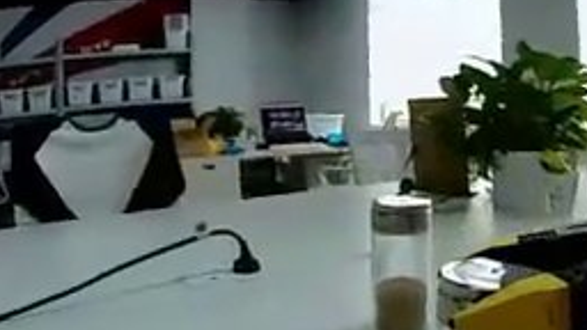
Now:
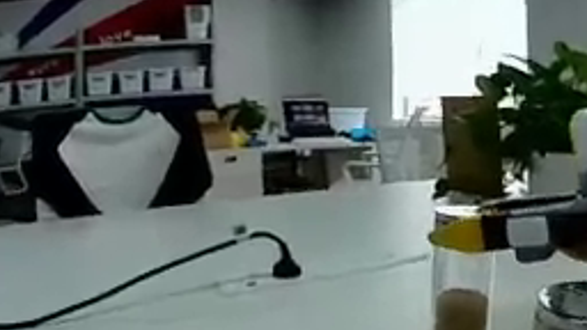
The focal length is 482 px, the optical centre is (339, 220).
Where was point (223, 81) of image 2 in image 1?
[202, 89]
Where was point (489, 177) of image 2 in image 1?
[454, 176]
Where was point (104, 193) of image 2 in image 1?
[80, 199]
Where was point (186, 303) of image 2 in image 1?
[150, 297]
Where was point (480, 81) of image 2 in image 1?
[444, 82]
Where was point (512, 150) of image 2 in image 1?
[475, 149]
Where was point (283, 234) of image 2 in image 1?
[243, 232]
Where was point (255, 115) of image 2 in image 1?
[233, 122]
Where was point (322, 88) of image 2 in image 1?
[299, 94]
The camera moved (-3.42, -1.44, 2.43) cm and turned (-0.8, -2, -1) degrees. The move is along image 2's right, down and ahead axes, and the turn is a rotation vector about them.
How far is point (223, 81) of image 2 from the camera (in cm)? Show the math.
Same point in image 1: (202, 89)
Lens distortion: too large to triangulate
Depth ≈ 487.7 cm
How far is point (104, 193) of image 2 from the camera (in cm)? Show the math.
Same point in image 1: (80, 199)
Lens distortion: too large to triangulate
Depth ≈ 107.7 cm
